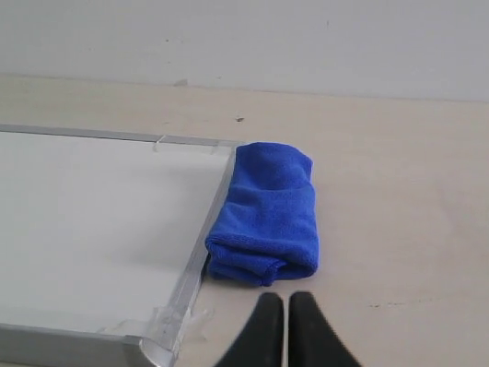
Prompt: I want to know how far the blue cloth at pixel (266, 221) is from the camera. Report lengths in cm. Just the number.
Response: 37.9

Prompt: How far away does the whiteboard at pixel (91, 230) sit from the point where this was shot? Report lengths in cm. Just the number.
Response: 40.3

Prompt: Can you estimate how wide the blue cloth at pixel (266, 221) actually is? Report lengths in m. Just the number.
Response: 0.085

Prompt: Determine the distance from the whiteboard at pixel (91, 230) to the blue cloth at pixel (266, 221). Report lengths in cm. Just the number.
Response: 15.8

